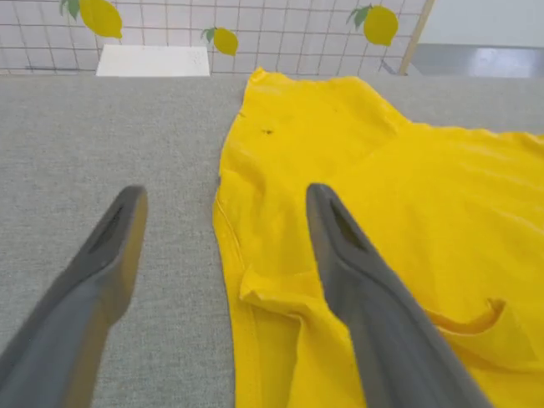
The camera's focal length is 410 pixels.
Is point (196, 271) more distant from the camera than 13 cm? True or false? True
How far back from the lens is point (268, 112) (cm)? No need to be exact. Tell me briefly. From the viewpoint of this photo, point (268, 112) is 33 cm away.
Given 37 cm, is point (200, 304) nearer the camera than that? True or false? True
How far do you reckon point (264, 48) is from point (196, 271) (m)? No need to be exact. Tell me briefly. Going straight from point (264, 48) to point (196, 271) covers 0.74 m.
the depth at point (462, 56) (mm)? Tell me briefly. Point (462, 56) lies at roughly 1199 mm from the camera.
